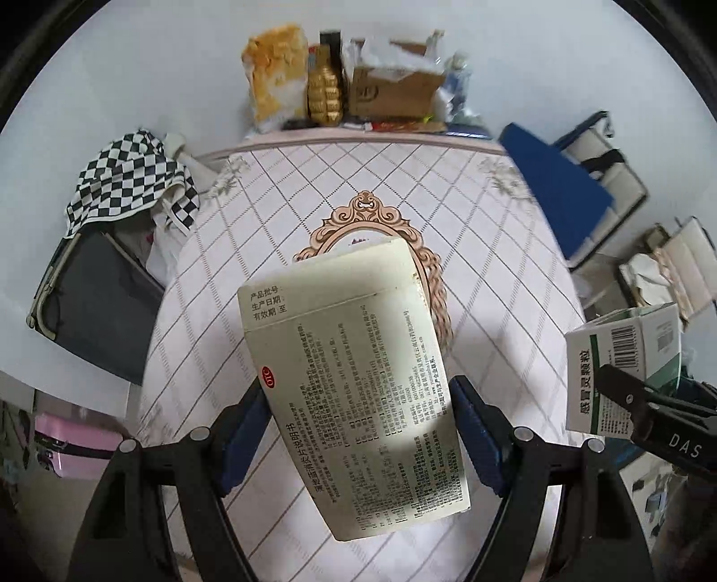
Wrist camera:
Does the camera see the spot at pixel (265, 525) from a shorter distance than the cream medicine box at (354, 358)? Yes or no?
no
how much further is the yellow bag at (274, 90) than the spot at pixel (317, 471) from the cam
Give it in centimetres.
42.2
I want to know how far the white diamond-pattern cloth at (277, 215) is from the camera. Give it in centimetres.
43.9
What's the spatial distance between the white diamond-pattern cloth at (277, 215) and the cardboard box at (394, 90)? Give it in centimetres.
44.7
